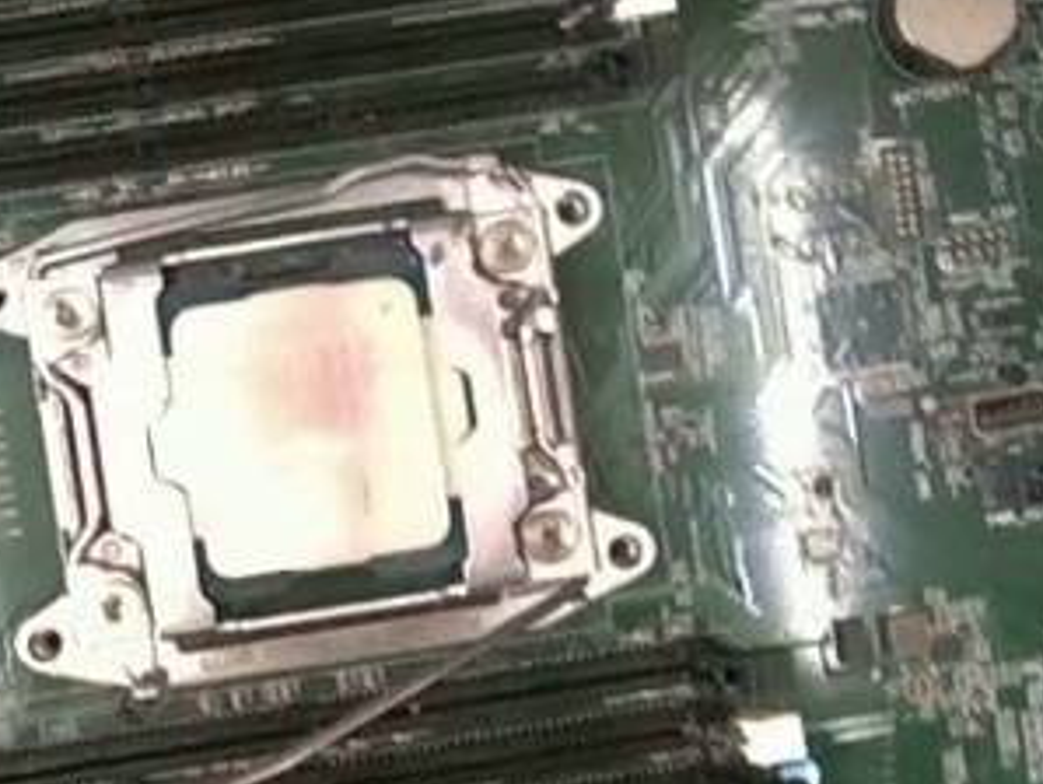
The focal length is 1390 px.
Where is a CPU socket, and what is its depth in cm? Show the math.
Position in the image: (309, 421)
Opposite edges: (50, 463), (569, 383)
Apparent size = √((569 − 50)² + (463 − 383)²) = 525 px
Physical size ≈ 8.4 cm
Depth = focal length × physical size ÷ apparent size = 1390 × 8.4 ÷ 525 = 22.2 cm
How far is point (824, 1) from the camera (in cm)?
22.9
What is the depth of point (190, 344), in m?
0.217
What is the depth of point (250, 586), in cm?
22.1
